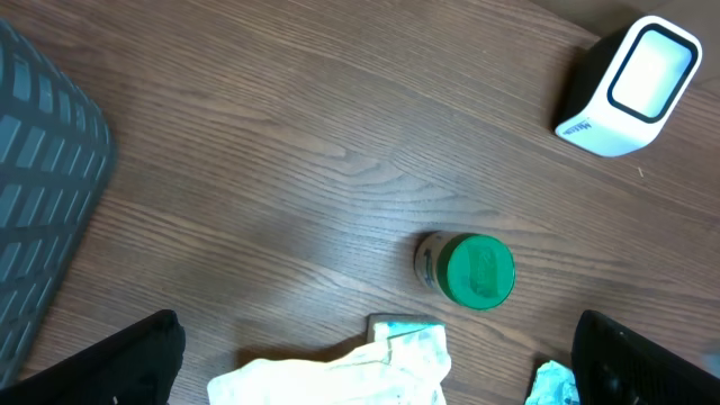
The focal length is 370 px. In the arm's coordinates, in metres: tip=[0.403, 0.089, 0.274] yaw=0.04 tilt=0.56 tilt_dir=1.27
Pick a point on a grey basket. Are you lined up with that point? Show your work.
Grey basket: pixel (56, 140)
Spot straight below the gripper: (303, 255)
Error right in the image ≈ -0.158 m
Error up in the image ≈ 0.079 m
Image right, in the arm's axes = (cos(yaw), sin(yaw)) = (cos(0.04), sin(0.04)) = (0.999, 0.040)
Image up, in the arm's axes = (-sin(yaw), cos(yaw)) = (-0.040, 0.999)
Move = error right · image right + error up · image up = -0.158 · (0.999, 0.040) + 0.079 · (-0.040, 0.999) = (-0.161, 0.073) m
New position = tip + move = (0.403, 0.089) + (-0.161, 0.073) = (0.242, 0.162) m
Distance to move = √((-0.161)² + 0.073²) = 0.177 m
Lined up (within 0.02 m)? 0.177 ≥ 0.02, so no
